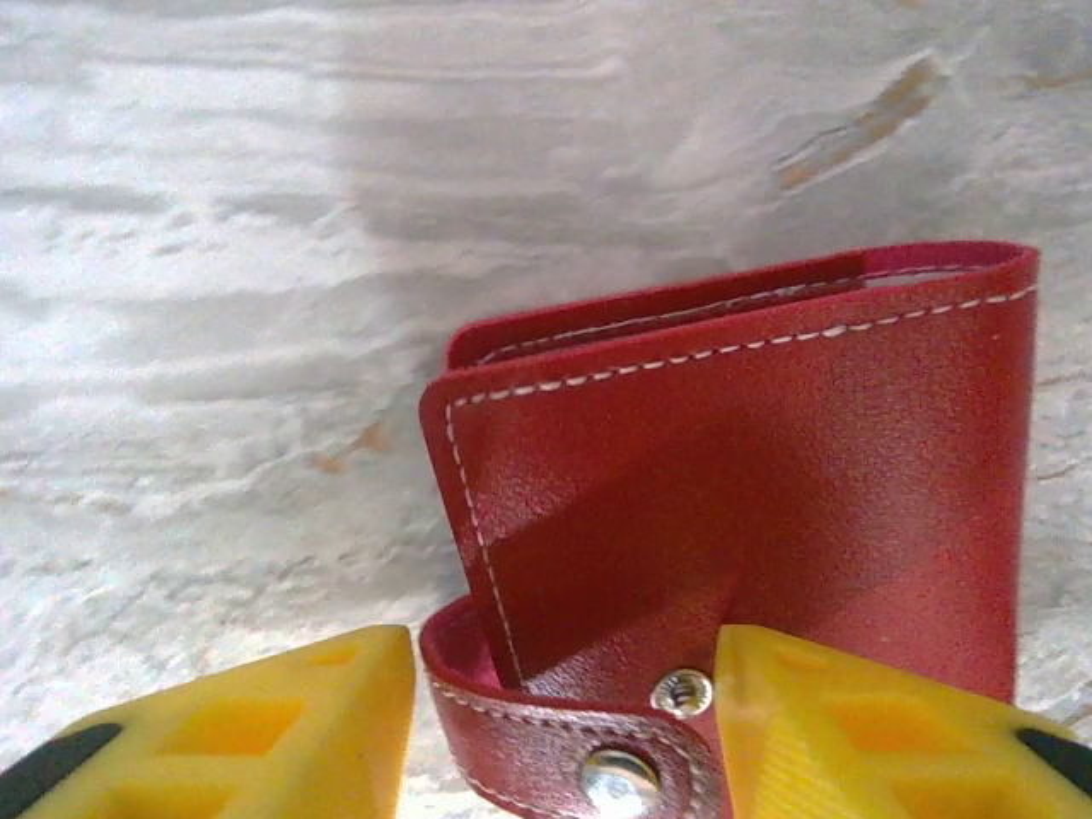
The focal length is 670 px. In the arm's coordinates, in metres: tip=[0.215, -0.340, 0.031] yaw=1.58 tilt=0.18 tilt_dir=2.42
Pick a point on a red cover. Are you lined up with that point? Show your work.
Red cover: pixel (782, 447)
Spot straight below the gripper: (563, 662)
Gap right in the image: about 0.025 m
Gap up in the image: about 0.033 m
Image right, in the arm's axes = (cos(yaw), sin(yaw)) = (cos(1.58), sin(1.58)) = (-0.009, 1.000)
Image up, in the arm's axes = (-sin(yaw), cos(yaw)) = (-1.000, -0.009)
Move = gap right * image right + gap up * image up = 0.025 * (-0.009, 1.000) + 0.033 * (-1.000, -0.009) = (-0.033, 0.025) m
New position = tip + move = (0.215, -0.340) + (-0.033, 0.025) = (0.182, -0.315) m
Length of the move = sqrt((-0.033)^2 + 0.025^2) = 0.041 m
Lined up (within 0.02 m)? 0.041 >= 0.02, so no
